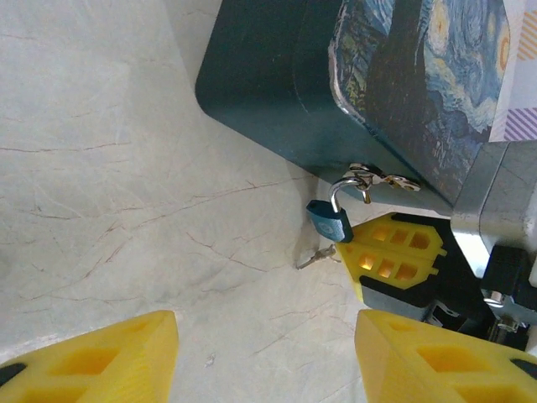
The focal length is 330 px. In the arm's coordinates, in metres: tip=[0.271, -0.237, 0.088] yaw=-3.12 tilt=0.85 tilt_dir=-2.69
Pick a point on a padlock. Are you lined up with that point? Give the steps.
Padlock: pixel (329, 217)
Spot straight below the gripper: (148, 270)
Offset right in the picture ≈ 0.095 m
Offset up in the picture ≈ 0.013 m
Picture right, in the arm's axes = (cos(yaw), sin(yaw)) = (cos(-3.12), sin(-3.12)) = (-1.000, -0.022)
Picture up, in the arm's axes = (-sin(yaw), cos(yaw)) = (0.022, -1.000)
Move = offset right * picture right + offset up * picture up = 0.095 * (-1.000, -0.022) + 0.013 * (0.022, -1.000) = (-0.095, -0.015) m
New position = tip + move = (0.271, -0.237) + (-0.095, -0.015) = (0.176, -0.252) m
Distance to move = sqrt((-0.095)^2 + (-0.015)^2) = 0.096 m
Lined up (within 0.02 m)? 0.096 >= 0.02, so no
